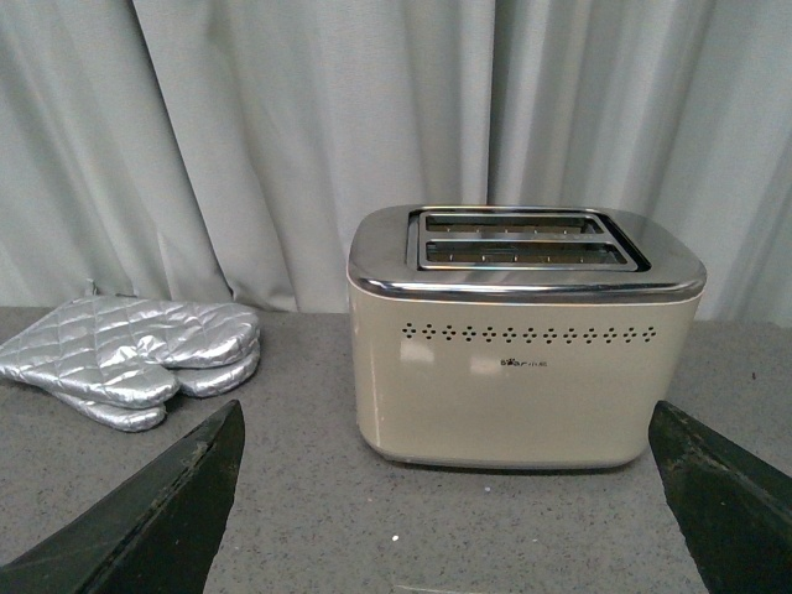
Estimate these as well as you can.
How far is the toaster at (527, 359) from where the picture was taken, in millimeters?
337
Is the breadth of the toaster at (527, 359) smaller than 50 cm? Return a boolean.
True
